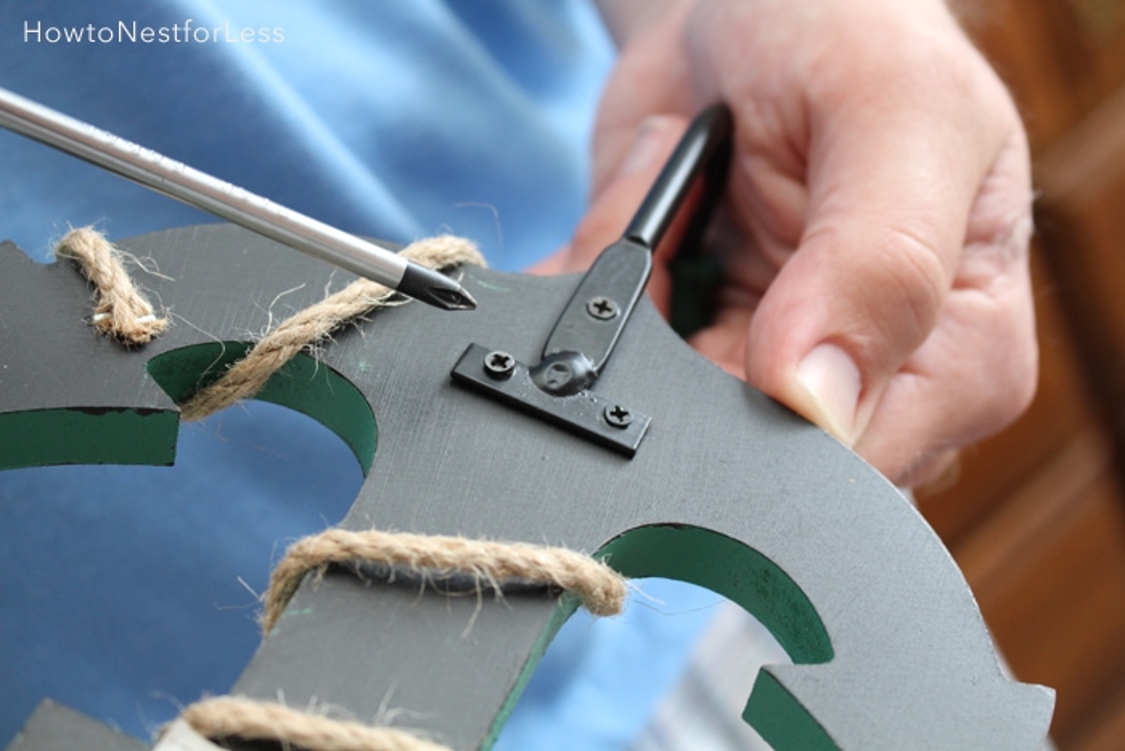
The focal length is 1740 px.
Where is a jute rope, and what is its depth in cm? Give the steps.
Pixel: (449, 562)
Edges: (282, 562), (622, 578)
Size in pixels = sqrt((622 - 282)**2 + (578 - 562)**2) = 340 px
Actual size ~ 5.4 cm
Depth = focal length * actual size / size in pixels = 1740 * 5.4 / 340 = 27.6 cm
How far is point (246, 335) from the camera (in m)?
0.304
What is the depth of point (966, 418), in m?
0.410
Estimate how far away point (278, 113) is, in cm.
37.8
